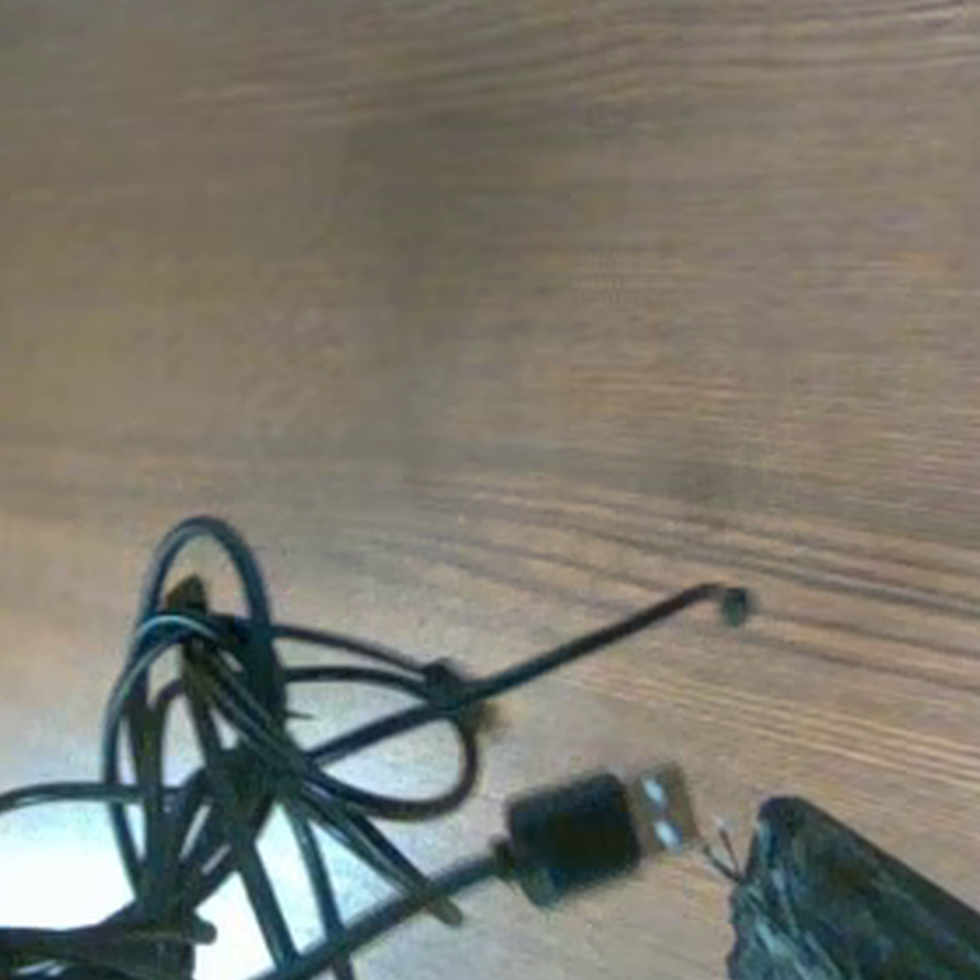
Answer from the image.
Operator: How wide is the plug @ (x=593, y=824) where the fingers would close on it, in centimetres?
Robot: 3.0 cm
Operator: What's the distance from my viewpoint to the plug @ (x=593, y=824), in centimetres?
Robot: 35.1 cm
